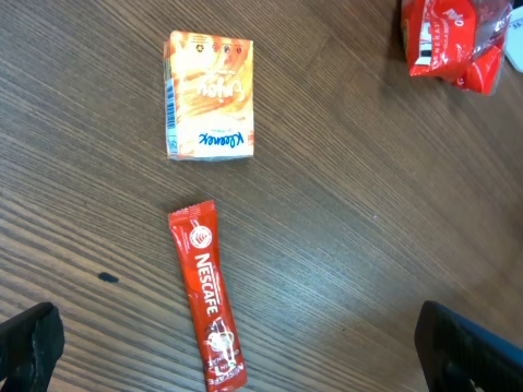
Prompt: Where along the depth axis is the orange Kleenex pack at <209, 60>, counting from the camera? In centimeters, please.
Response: Somewhere near 21.2 cm.

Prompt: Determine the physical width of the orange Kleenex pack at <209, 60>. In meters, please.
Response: I'd put it at 0.054 m.

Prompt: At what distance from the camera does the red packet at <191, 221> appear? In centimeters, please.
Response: Looks like 23.9 cm.

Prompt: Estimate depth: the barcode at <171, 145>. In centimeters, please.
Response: It's about 22.0 cm away.

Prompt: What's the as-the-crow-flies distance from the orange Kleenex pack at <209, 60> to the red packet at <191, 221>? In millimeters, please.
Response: Straight line: 103 mm.

